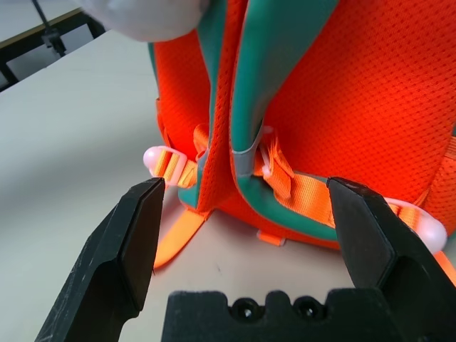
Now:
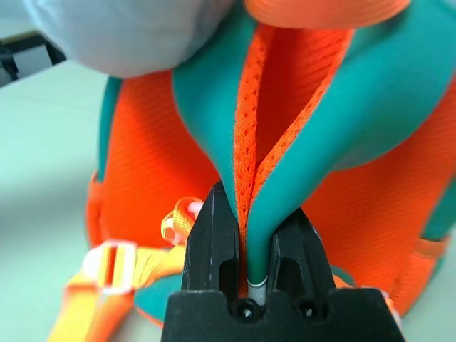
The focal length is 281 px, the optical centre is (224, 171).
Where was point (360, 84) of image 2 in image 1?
out of view
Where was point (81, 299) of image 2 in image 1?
hidden
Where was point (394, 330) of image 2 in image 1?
on the gripper
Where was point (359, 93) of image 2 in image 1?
out of view
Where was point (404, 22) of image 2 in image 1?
out of view
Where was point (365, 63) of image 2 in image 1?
out of view
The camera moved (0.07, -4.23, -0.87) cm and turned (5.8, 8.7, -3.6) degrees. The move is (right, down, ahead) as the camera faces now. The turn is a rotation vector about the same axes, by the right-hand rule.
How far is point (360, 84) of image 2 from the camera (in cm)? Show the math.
Same point in image 1: out of view, so can't triangulate
Depth ≈ 9.0 cm
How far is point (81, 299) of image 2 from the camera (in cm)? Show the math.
Same point in image 1: hidden, so can't triangulate
Depth ≈ 19.5 cm
